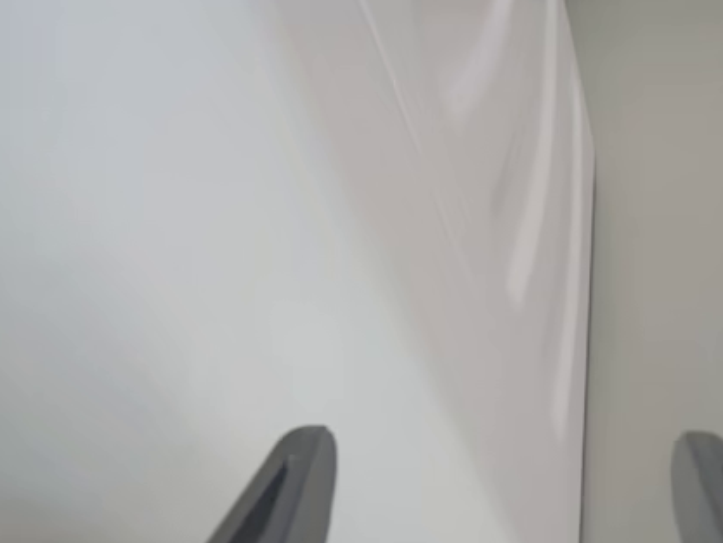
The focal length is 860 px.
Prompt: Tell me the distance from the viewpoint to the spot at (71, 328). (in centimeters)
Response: 26.7

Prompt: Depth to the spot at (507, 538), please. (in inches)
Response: 12.0

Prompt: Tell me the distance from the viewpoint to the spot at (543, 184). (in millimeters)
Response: 428

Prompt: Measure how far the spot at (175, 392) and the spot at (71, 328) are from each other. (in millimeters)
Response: 37

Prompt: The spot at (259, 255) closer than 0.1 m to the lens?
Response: No.

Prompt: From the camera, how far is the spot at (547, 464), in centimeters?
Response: 36.0

